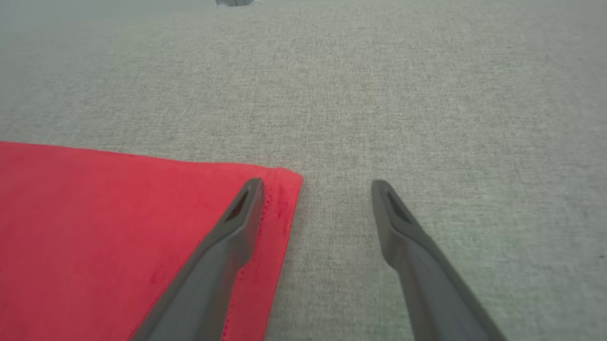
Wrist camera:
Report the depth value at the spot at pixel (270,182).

12.0 centimetres

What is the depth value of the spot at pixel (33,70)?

20.3 centimetres

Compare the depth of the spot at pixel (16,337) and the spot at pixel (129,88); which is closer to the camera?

The spot at pixel (16,337)

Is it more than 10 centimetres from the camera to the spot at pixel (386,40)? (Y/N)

Y

